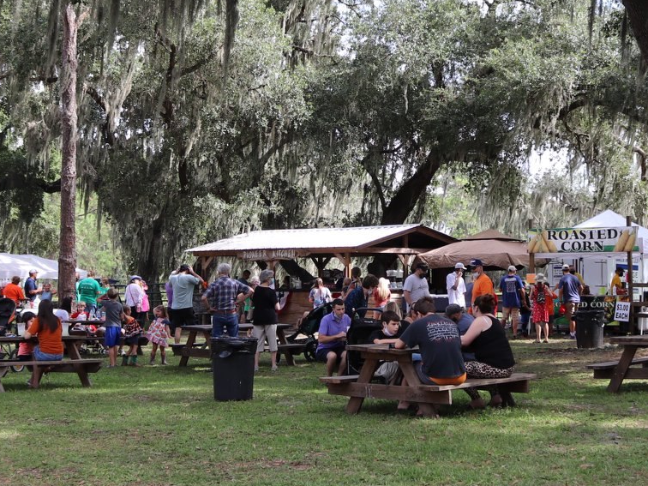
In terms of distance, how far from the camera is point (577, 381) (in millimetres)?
12088

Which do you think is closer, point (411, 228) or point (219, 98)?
point (411, 228)

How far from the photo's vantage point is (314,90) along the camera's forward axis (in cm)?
2609

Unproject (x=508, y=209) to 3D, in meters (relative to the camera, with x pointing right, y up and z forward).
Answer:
(4.58, 0.84, 27.85)

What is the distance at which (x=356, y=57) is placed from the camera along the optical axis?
26104 millimetres

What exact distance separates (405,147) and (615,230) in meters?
8.15

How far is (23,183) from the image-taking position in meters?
28.7

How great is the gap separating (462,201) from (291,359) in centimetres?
3105

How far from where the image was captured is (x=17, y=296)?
59.4 ft

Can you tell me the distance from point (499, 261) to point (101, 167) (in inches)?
390

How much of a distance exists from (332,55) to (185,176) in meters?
5.15

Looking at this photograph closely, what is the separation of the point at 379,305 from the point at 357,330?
223 centimetres

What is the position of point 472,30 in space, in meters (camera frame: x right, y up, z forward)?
(3.53, 5.05, 26.45)

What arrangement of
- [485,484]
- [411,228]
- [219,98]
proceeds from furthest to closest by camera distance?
[219,98] > [411,228] > [485,484]

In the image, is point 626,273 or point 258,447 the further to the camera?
point 626,273

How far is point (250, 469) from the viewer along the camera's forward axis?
6968 mm

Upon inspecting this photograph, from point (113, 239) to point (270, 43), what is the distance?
8.14 meters

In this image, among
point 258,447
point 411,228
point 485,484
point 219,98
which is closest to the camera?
point 485,484

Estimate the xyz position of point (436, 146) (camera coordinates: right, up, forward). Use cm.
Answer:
(261, 225, 2594)

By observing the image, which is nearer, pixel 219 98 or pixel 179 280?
pixel 179 280

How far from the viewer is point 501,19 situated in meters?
26.6

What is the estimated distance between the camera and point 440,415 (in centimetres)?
934

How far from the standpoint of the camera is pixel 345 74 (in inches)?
1015
